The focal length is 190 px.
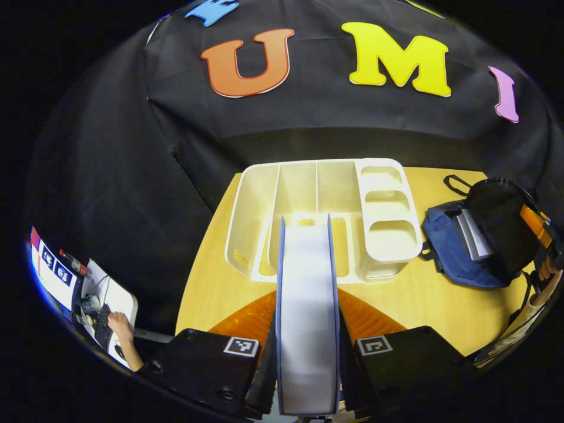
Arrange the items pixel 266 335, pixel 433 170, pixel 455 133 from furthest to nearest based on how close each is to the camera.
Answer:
pixel 433 170 → pixel 455 133 → pixel 266 335

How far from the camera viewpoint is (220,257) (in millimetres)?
460

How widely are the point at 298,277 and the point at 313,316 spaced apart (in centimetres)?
3.4

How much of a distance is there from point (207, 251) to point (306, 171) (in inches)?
14.08

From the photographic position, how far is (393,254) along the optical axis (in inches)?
9.69

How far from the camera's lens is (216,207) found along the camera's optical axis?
2.965 ft

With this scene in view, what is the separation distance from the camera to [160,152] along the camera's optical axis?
23.75 inches

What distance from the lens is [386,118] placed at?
44.9 cm

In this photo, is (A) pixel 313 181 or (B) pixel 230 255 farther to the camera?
(A) pixel 313 181

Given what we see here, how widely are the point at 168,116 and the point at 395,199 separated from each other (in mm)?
796

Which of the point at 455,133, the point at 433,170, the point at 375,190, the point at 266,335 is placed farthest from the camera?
the point at 433,170

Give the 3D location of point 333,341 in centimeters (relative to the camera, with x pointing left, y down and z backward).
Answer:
(-2.7, 8.9, -8.2)

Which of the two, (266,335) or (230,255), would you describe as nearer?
(266,335)

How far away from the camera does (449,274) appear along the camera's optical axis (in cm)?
27.1

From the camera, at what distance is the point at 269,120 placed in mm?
532

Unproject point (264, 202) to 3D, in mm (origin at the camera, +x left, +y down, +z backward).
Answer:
(45, -24, -466)

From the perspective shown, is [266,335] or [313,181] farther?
[313,181]

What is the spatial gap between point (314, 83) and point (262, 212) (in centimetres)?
44.9

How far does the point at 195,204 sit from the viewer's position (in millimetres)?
839

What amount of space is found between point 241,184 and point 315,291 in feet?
1.051

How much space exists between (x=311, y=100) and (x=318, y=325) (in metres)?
0.590

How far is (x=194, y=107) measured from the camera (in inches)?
19.86

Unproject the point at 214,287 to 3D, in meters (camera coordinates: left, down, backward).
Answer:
(0.169, 0.204, -0.396)
